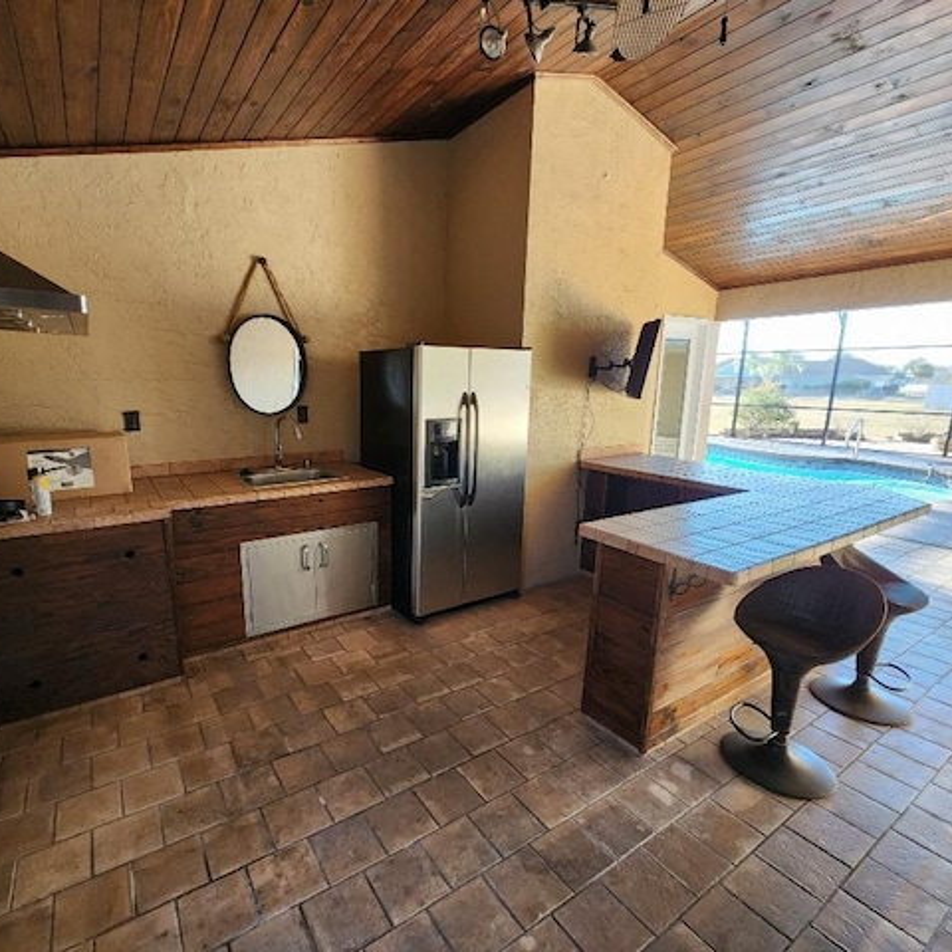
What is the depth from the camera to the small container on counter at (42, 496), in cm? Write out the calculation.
Edge pixels: (38, 470), (44, 517)
Actual size parallel to the image plane: about 20.9 cm
Apparent size = sqrt((44 - 38)^2 + (517 - 470)^2) = 47 px
Focal length: about 530 px
Distance = focal length * actual size / apparent size = 530 * 20.9 / 47 = 235.7 cm
